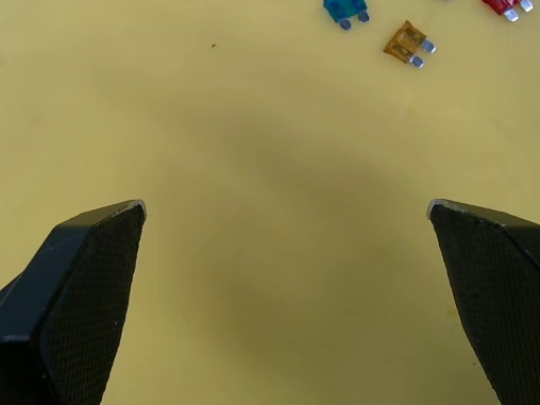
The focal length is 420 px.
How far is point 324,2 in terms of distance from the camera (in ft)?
0.660

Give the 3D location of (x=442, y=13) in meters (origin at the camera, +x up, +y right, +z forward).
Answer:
(0.093, 0.085, 0.204)

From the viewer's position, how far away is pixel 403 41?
0.196 meters

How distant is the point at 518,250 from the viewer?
0.238 feet

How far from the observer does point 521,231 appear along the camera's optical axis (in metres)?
0.076

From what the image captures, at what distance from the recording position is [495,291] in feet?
0.260

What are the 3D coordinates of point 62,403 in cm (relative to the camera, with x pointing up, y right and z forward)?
(-2.9, -3.0, 6.1)

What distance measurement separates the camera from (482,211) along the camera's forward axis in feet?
0.297

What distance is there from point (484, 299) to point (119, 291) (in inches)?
2.82

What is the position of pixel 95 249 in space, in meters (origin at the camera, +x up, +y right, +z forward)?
(-0.008, -0.030, 0.072)

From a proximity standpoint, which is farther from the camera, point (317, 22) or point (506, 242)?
point (317, 22)

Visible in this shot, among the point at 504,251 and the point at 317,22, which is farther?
the point at 317,22

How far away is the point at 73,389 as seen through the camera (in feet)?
0.210

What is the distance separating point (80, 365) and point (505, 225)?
7.6 centimetres

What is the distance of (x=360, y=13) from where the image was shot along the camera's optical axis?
202 mm

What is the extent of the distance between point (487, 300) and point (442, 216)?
0.024 metres

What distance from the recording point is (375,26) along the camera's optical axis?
204 millimetres

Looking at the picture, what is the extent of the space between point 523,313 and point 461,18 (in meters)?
0.178

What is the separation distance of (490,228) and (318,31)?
0.153 metres
